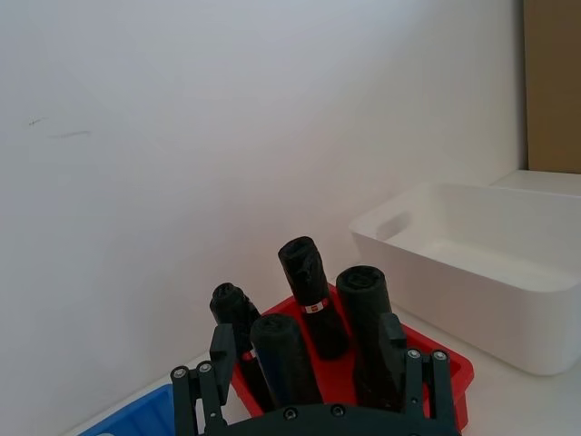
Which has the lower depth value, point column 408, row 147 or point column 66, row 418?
point column 66, row 418
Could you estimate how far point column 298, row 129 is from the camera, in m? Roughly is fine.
approximately 0.55 meters
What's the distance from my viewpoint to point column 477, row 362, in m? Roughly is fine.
approximately 0.39 meters
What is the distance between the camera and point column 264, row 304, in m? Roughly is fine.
approximately 0.58 meters
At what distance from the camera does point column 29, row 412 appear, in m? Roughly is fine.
approximately 0.44 meters
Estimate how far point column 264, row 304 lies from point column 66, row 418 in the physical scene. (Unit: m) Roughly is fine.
approximately 0.30 meters
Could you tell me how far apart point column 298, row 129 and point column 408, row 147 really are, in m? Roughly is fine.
approximately 0.24 meters
